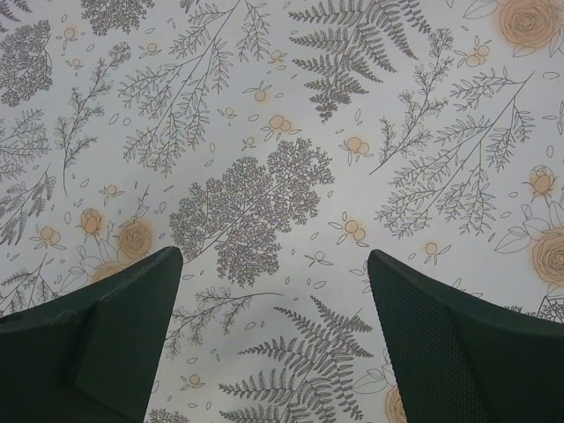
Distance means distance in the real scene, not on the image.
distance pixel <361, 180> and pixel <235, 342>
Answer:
approx 151 mm
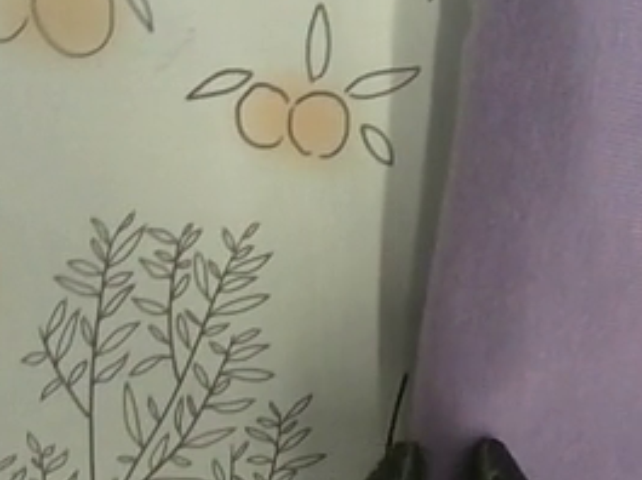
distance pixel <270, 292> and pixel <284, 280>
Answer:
approx 3 mm
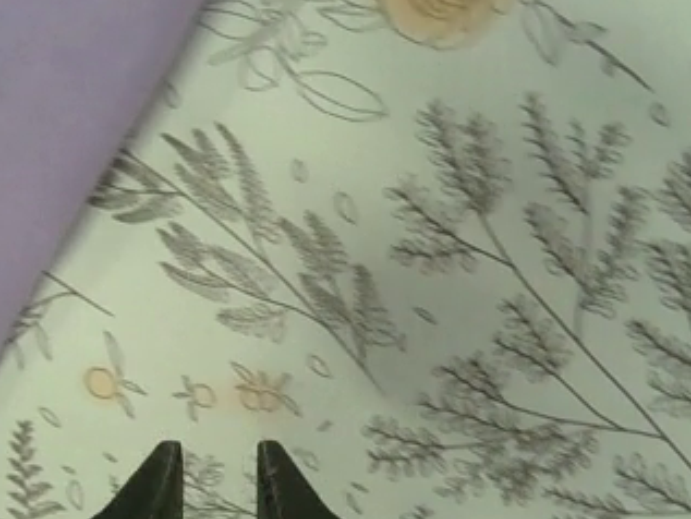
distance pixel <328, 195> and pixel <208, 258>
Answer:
approx 32 mm
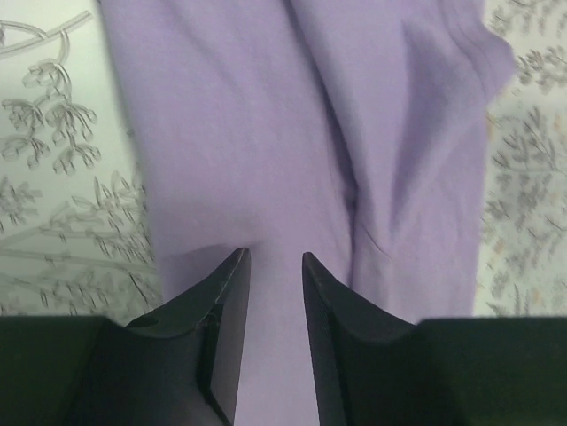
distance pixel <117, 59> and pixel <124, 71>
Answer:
approx 4 mm
